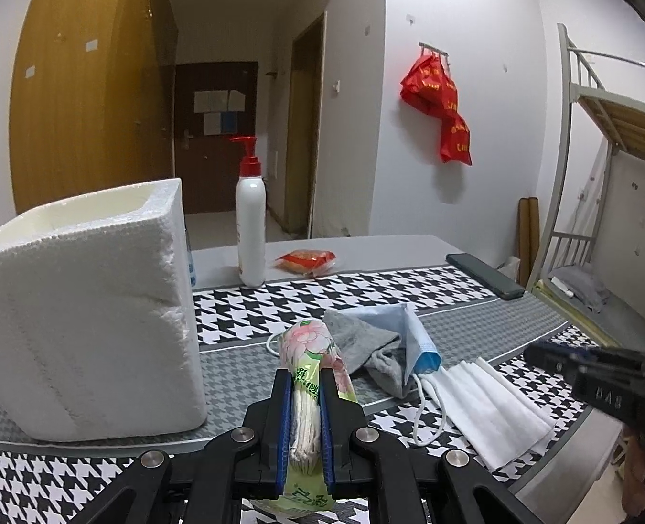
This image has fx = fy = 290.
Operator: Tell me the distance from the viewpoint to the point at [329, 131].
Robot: around 182.7 cm
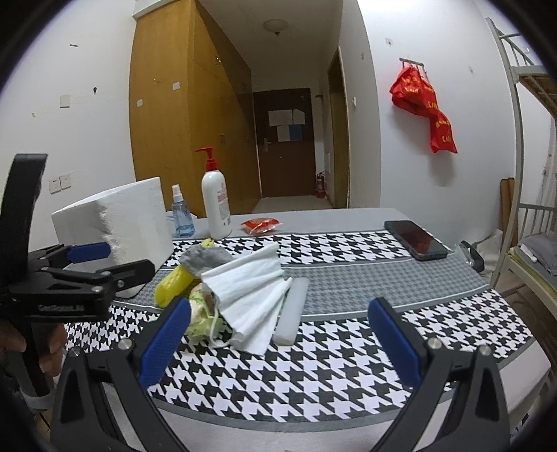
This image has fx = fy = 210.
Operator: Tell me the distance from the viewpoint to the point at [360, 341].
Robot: around 18.4 cm
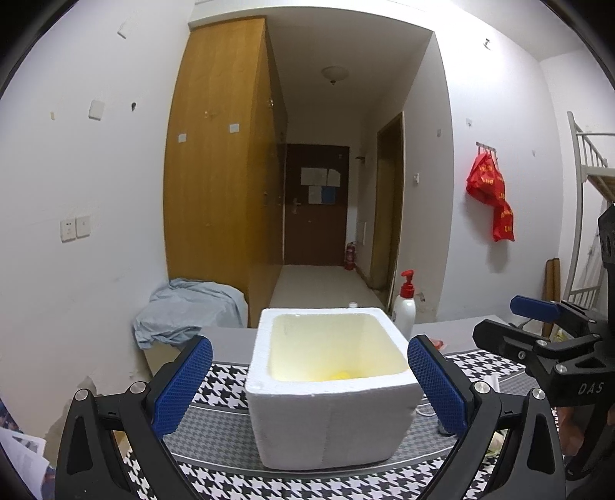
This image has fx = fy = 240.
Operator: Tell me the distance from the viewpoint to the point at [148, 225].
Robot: around 115.7 cm
